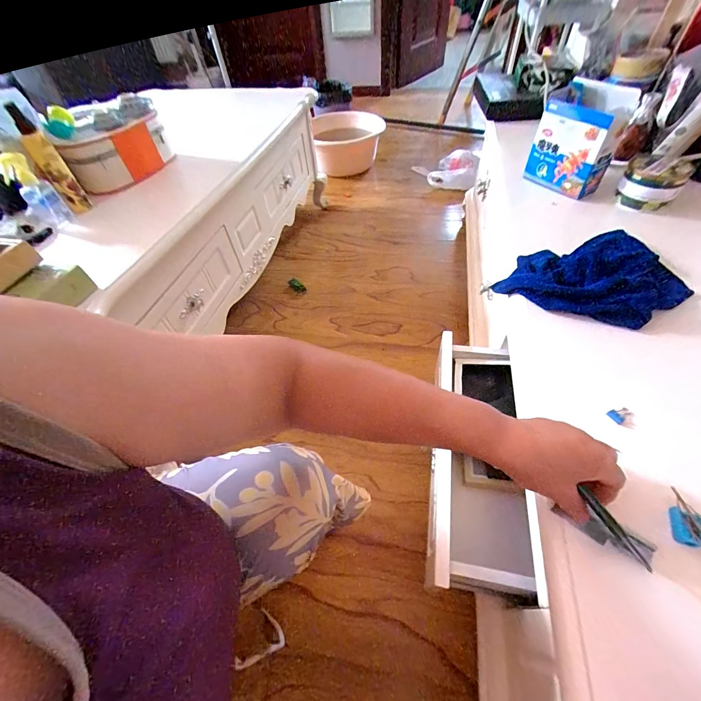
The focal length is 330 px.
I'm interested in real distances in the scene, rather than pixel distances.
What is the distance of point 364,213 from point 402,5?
1.436m

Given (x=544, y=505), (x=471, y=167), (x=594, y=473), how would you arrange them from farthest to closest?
(x=471, y=167) > (x=544, y=505) > (x=594, y=473)

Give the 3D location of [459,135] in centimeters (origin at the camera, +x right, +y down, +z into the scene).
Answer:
(73.9, -145.2, 220.8)

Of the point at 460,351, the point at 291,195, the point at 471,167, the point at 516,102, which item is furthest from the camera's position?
the point at 471,167

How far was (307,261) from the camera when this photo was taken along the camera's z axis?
1.369 metres

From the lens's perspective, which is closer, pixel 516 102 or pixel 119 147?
pixel 119 147

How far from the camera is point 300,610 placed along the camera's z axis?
0.643 metres

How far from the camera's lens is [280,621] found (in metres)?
0.633

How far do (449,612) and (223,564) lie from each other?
53.4 cm

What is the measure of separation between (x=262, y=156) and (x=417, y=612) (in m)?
1.209

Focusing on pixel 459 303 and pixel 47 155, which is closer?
pixel 47 155

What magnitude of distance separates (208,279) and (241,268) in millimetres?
132

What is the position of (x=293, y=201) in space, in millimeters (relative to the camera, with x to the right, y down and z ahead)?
(-197, -519, 1139)

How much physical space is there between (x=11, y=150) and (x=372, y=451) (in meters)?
1.008

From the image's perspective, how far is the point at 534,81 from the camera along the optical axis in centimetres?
89.0

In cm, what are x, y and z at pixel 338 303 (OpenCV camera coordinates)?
(-4.4, -16.8, 116.7)

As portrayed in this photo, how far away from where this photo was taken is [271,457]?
37.3 centimetres

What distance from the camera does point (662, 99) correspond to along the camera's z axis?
2.214 feet

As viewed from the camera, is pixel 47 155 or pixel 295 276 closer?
pixel 47 155

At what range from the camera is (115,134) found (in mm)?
806

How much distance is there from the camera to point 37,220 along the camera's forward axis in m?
0.713

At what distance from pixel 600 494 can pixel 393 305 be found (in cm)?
91.4

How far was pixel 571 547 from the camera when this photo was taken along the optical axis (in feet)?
1.005
